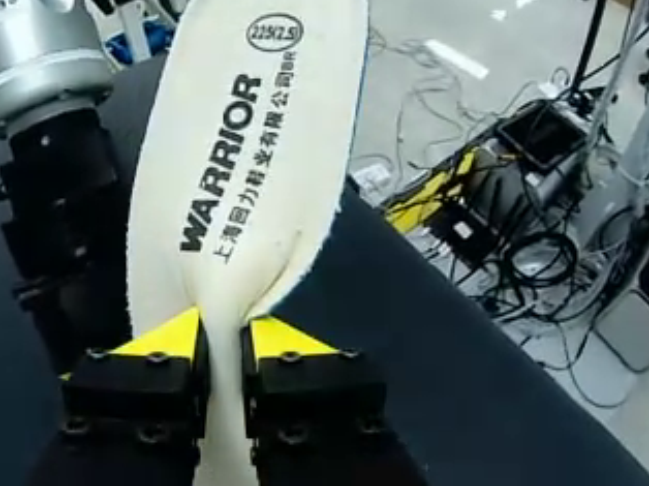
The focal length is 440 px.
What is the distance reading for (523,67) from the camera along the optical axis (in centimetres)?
188.7

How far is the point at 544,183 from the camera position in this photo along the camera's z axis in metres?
1.008

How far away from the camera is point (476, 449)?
0.956 feet

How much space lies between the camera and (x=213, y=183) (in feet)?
0.397

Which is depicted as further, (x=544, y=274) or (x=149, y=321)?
(x=544, y=274)

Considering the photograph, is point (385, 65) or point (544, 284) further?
point (385, 65)

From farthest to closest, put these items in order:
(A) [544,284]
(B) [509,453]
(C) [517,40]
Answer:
1. (C) [517,40]
2. (A) [544,284]
3. (B) [509,453]

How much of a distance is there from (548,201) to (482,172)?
0.207m

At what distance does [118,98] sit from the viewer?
52.3 cm

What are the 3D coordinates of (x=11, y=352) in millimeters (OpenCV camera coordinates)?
(-274, 117, 318)

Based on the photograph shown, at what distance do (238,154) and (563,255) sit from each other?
1.200m

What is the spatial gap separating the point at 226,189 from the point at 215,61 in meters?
0.043

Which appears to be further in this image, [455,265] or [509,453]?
[455,265]

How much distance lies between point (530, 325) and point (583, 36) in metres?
2.054

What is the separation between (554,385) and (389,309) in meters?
0.162

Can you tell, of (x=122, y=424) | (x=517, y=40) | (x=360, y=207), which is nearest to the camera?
(x=122, y=424)

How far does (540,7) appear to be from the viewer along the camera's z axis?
229.8cm

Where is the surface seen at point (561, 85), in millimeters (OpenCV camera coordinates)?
(792, -447, 1203)

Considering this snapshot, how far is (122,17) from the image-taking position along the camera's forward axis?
3.435 ft

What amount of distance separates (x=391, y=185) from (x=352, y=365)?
4.580 feet

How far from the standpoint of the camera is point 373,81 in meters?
1.784

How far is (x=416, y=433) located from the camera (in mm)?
302

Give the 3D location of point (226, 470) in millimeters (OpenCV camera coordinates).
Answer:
(-23, 64, 107)
